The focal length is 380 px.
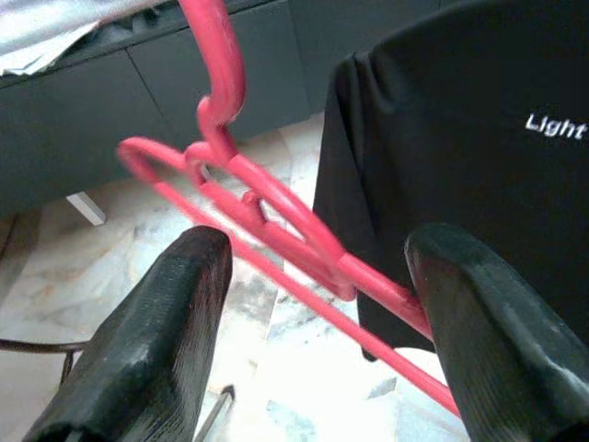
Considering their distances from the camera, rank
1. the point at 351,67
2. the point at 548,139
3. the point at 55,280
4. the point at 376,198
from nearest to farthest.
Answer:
the point at 548,139
the point at 351,67
the point at 376,198
the point at 55,280

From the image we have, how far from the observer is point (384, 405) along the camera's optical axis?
0.765m

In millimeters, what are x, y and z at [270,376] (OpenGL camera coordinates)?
(-65, -350, -848)

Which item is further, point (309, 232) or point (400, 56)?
point (400, 56)

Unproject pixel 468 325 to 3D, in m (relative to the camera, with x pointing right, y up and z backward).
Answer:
(0.031, -0.019, -0.069)

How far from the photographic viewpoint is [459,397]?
75 mm

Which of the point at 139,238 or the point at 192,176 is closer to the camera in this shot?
the point at 192,176

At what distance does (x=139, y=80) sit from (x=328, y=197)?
2.443ft

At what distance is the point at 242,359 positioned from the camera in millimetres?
884

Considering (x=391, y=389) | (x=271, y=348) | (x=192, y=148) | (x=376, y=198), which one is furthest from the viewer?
(x=271, y=348)

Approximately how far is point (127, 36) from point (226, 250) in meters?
0.920

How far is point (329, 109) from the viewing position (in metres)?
0.279

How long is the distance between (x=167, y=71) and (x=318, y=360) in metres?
0.761

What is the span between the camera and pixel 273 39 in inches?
34.33

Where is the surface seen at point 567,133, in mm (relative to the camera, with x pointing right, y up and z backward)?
(144, 48, -200)

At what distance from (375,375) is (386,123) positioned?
682mm

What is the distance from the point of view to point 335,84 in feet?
0.866

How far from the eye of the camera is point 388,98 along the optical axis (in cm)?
24.8

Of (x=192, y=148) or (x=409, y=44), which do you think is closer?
(x=192, y=148)

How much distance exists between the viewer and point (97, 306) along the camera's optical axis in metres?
1.065

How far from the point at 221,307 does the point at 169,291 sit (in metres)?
0.031

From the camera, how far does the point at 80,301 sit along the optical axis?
3.578 feet
